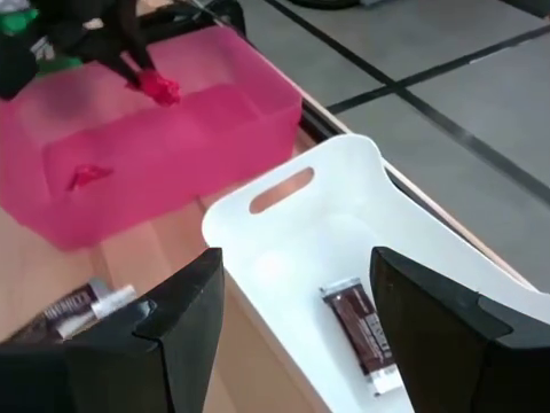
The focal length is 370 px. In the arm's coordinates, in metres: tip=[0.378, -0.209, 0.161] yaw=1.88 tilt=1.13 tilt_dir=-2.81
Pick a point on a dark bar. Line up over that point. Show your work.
Dark bar: pixel (362, 327)
Spot straight below the gripper: below the picture
Gap right in the picture: about 0.040 m
Gap up in the picture: about 0.049 m
Picture right, in the arm's axes = (cos(yaw), sin(yaw)) = (cos(1.88), sin(1.88)) = (-0.304, 0.953)
Picture up, in the arm's axes = (-sin(yaw), cos(yaw)) = (-0.953, -0.304)
Move = gap right * picture right + gap up * picture up = 0.040 * (-0.304, 0.953) + 0.049 * (-0.953, -0.304) = (-0.059, 0.023) m
Goal = tip + move = (0.378, -0.209) + (-0.059, 0.023) = (0.319, -0.186) m
Distance to move = sqrt((-0.059)^2 + 0.023^2) = 0.063 m
Lined up already (within 0.02 m)? 0.063 >= 0.02, so no
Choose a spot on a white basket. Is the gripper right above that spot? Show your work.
White basket: pixel (411, 235)
Spot straight below the gripper: below the picture
Gap right in the picture: about 0.082 m
Gap up in the picture: about 0.107 m
Picture right, in the arm's axes = (cos(yaw), sin(yaw)) = (cos(1.88), sin(1.88)) = (-0.304, 0.953)
Picture up, in the arm's axes = (-sin(yaw), cos(yaw)) = (-0.953, -0.304)
Move = gap right * picture right + gap up * picture up = 0.082 * (-0.304, 0.953) + 0.107 * (-0.953, -0.304) = (-0.127, 0.046) m
Goal = tip + move = (0.378, -0.209) + (-0.127, 0.046) = (0.251, -0.163) m
Distance to move = sqrt((-0.127)^2 + 0.046^2) = 0.135 m
Lined up (within 0.02 m)? 0.135 >= 0.02, so no
